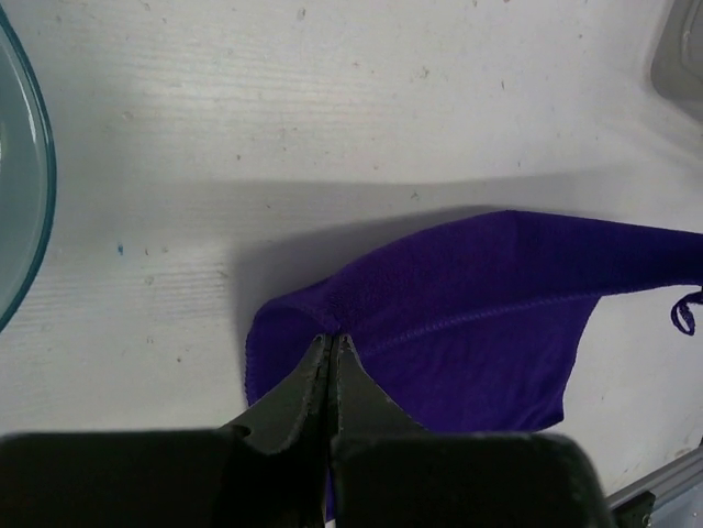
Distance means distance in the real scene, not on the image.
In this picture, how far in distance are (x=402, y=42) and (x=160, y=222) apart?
0.152 metres

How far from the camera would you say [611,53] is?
29.8 cm

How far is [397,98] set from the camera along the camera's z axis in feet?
0.756

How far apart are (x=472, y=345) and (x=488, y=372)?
0.035m

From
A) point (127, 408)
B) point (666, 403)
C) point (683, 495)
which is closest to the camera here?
point (127, 408)

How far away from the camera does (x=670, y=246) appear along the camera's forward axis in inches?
10.33

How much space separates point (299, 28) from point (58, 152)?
0.116 metres

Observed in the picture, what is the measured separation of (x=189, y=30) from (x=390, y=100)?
0.102 m

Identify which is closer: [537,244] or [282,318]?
[282,318]

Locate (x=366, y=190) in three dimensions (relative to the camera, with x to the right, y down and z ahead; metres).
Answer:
(0.004, -0.043, 0.238)

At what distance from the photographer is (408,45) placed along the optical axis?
0.224 m

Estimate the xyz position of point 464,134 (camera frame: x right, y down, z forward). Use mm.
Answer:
(64, -80, 259)

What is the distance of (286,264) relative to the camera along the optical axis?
229 mm

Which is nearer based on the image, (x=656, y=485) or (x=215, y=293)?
(x=215, y=293)

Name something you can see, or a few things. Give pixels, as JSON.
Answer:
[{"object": "teal basket", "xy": [22, 165]}]

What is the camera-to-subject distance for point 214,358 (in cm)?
22.6

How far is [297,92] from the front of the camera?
205 millimetres

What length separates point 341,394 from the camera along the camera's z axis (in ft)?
0.301
